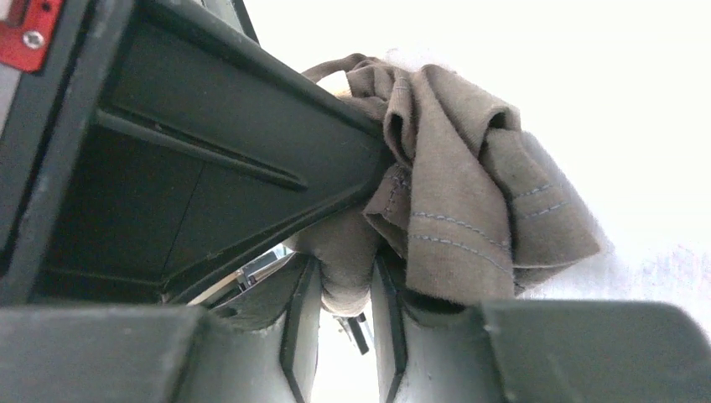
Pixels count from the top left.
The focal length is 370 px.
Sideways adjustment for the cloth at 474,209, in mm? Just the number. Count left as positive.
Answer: -27
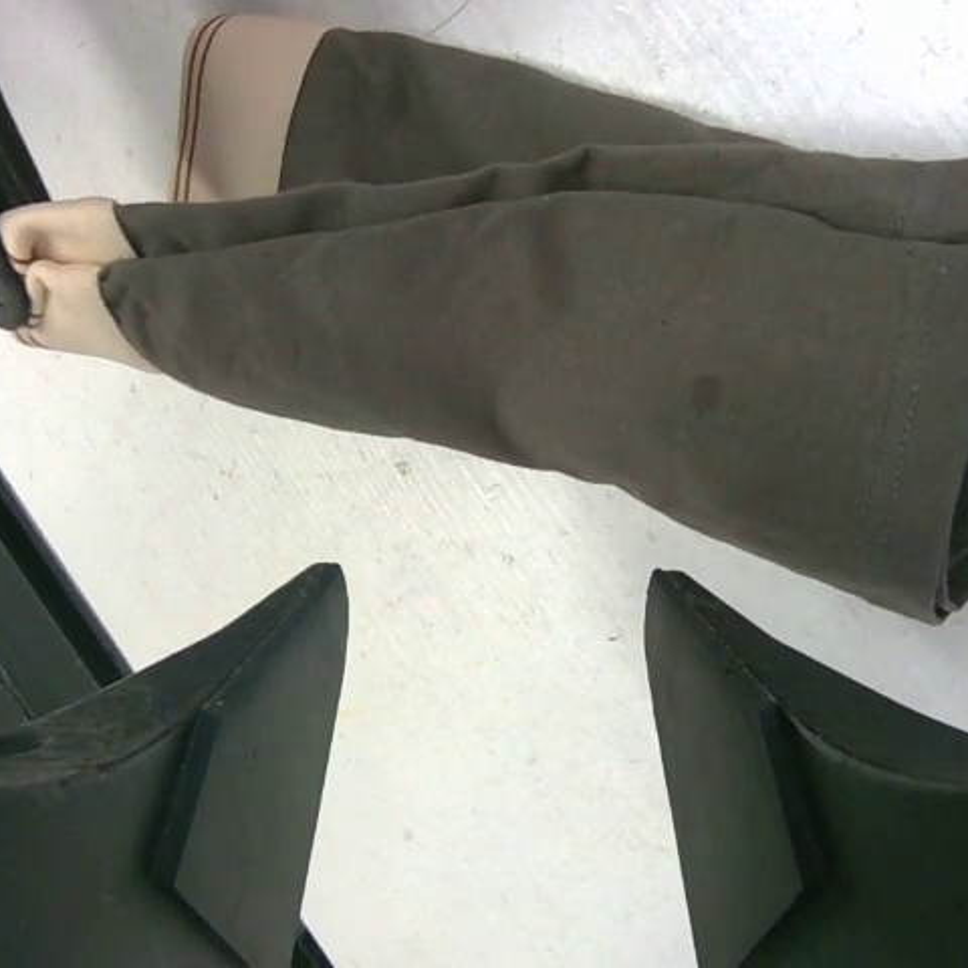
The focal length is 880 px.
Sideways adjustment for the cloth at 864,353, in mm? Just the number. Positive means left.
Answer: -68
